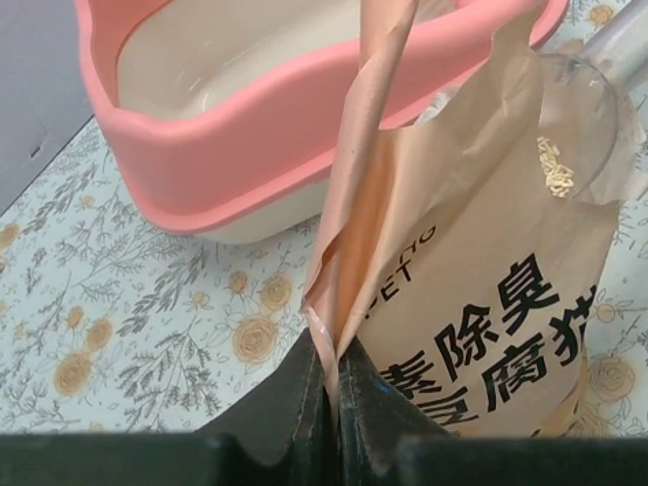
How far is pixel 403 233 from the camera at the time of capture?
4.87 inches

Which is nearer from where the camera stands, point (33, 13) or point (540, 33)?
point (540, 33)

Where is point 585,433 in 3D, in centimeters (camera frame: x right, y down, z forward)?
(15.9, 11.6, 31.4)

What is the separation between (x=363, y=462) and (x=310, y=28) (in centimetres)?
55.5

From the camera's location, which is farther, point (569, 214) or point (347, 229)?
point (569, 214)

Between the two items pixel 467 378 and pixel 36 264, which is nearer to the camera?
pixel 467 378

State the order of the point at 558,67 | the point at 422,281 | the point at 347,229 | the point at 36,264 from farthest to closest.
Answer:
the point at 36,264, the point at 558,67, the point at 422,281, the point at 347,229

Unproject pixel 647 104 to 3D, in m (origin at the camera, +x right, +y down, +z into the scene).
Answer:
(0.241, -0.103, 0.398)

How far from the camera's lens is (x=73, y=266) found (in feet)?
1.76

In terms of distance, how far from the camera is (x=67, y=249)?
1.809 feet

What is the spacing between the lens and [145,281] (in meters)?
0.49

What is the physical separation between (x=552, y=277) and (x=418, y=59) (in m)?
0.22

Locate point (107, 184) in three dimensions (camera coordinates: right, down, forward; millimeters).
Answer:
(-228, -61, 574)

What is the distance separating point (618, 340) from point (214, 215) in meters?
0.28

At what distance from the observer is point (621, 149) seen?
0.18m

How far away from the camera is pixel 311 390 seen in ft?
0.32

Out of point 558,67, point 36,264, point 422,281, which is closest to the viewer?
point 422,281

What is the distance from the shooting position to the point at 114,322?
0.49 meters

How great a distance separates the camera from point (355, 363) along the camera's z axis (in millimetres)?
113

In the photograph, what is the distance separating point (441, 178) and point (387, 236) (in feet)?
0.07

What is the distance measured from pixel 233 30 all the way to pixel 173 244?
0.756 ft

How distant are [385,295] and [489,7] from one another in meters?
0.29

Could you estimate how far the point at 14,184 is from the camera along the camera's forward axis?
63.6 cm
